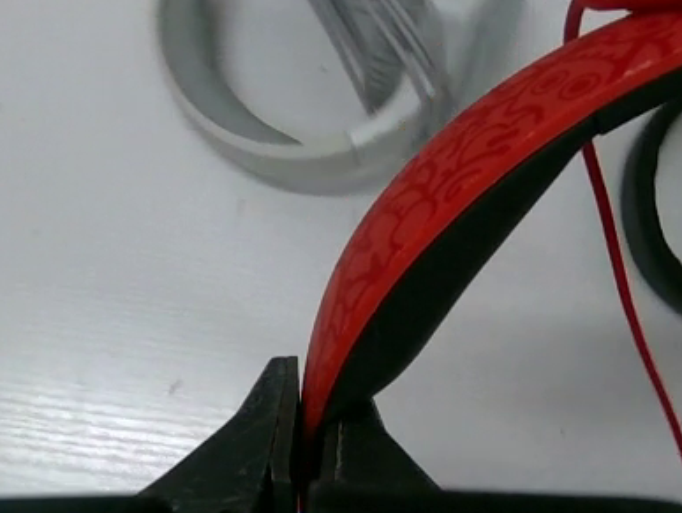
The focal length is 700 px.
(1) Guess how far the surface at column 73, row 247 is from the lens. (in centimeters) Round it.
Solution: 38 cm
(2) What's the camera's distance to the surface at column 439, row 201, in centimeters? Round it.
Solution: 11 cm
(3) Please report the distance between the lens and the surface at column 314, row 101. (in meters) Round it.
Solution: 0.41 m
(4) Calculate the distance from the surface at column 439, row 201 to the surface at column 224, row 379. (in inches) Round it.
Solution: 11 in
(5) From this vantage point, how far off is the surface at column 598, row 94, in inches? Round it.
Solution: 4 in
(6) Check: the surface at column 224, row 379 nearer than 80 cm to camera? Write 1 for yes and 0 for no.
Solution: 1
